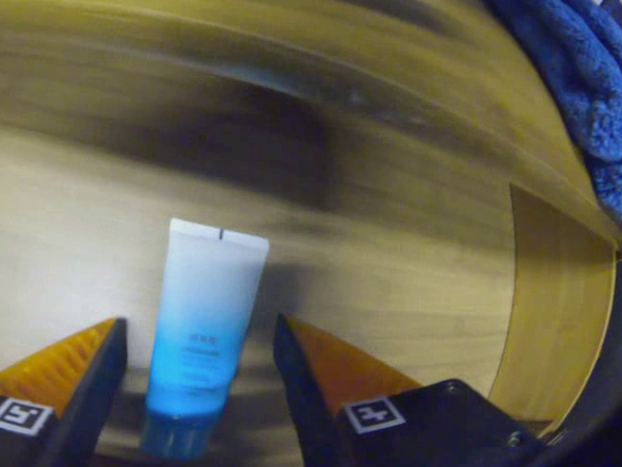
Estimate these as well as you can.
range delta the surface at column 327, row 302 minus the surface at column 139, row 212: 2.5cm
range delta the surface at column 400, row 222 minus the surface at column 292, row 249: 2.8cm
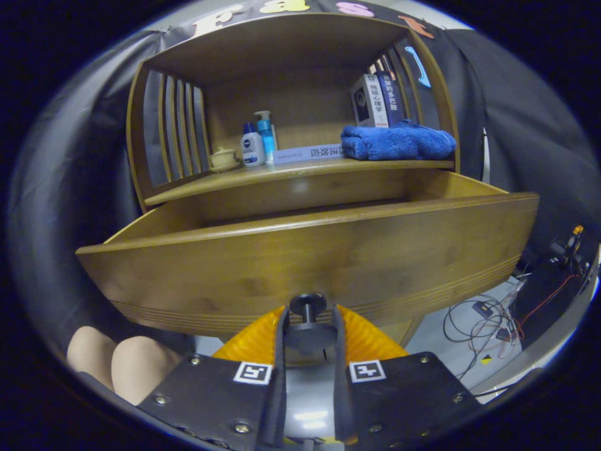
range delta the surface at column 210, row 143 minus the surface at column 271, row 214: 11.7cm
